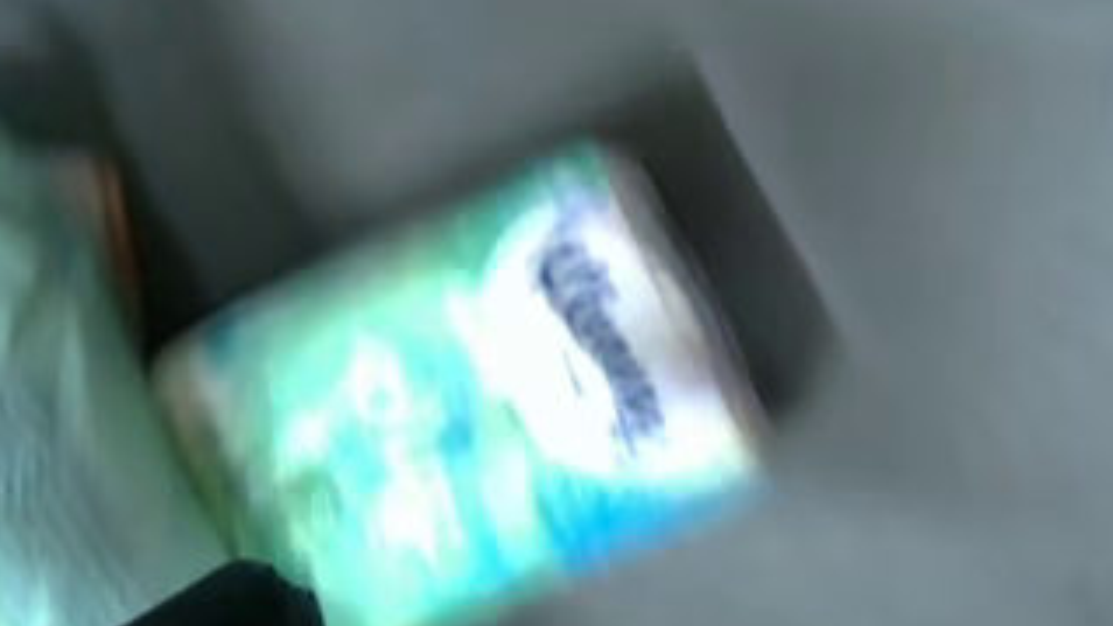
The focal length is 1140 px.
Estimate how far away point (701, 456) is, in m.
0.15
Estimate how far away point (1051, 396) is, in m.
0.17
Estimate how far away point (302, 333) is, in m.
0.15
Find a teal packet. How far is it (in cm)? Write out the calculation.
Position in the image: (467, 417)
Edge pixels: (225, 522), (706, 303)
Size in pixels = sqrt((706 - 225)**2 + (522 - 303)**2) = 529 px
Actual size ~ 7.2 cm
Distance from the camera = focal length * actual size / size in pixels = 1140 * 7.2 / 529 = 15.5 cm
